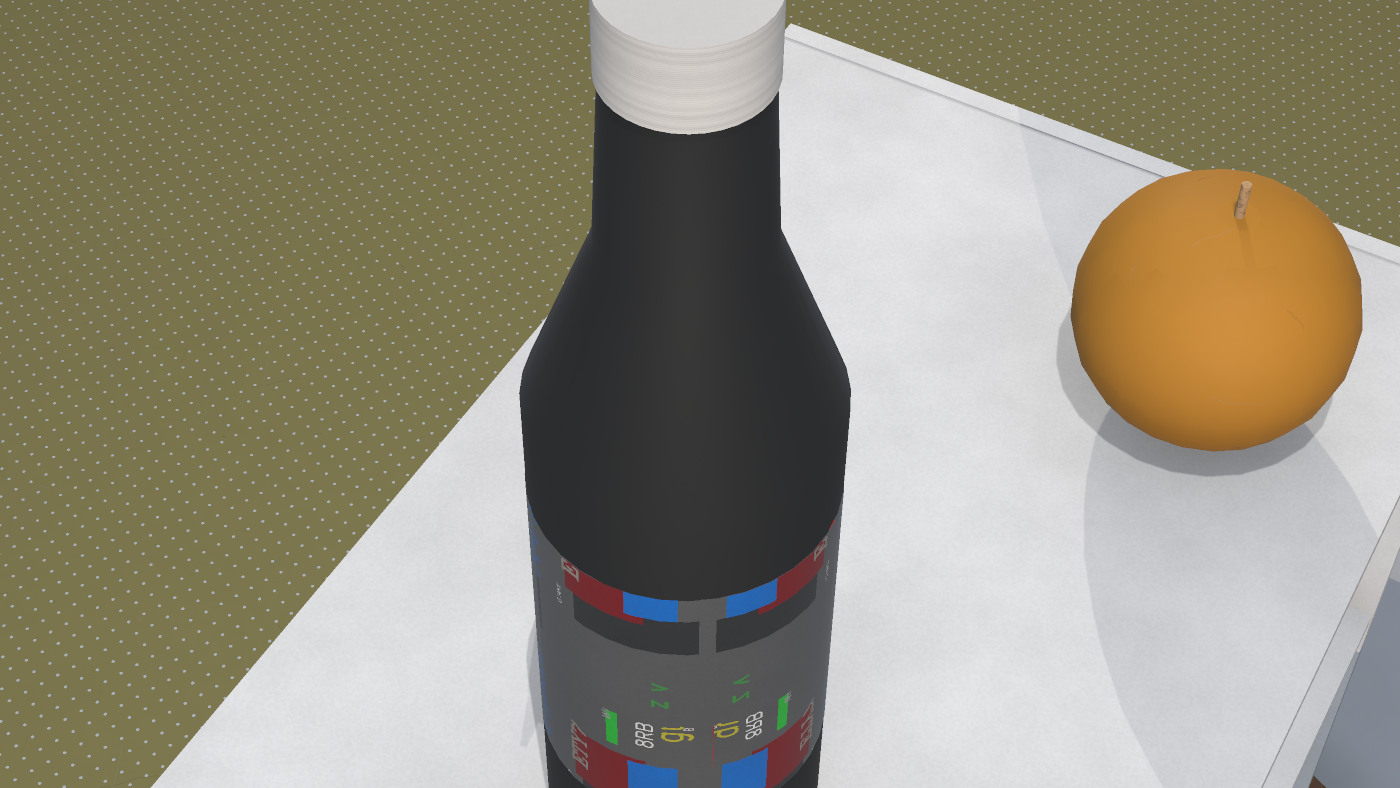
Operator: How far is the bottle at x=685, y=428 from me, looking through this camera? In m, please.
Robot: 0.39 m
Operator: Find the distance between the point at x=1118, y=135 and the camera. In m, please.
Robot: 2.51 m
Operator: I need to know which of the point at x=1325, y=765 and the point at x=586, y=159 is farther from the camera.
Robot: the point at x=586, y=159
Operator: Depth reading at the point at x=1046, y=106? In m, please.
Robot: 2.54 m
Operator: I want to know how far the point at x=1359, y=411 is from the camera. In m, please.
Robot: 0.60 m
